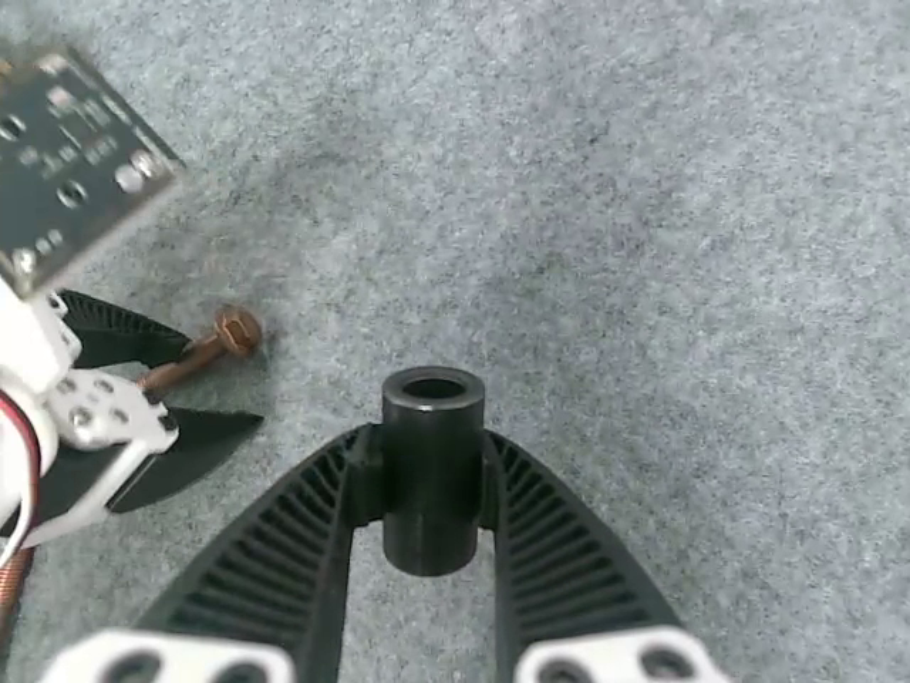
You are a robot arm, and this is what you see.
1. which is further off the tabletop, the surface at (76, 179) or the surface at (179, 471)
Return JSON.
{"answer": "surface at (76, 179)"}
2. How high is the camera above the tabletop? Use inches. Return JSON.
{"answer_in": 8.8}
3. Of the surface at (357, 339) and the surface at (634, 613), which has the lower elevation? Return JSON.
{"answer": "surface at (357, 339)"}
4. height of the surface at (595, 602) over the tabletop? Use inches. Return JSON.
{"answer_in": 5.1}
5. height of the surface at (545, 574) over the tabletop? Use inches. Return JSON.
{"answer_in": 5.0}
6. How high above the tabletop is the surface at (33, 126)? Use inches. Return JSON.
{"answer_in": 5.4}
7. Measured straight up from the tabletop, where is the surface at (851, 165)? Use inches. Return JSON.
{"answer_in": 0.0}
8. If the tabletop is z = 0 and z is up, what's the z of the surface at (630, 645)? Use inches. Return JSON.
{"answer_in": 5.5}
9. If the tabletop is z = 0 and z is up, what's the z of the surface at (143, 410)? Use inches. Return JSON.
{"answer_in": 2.7}
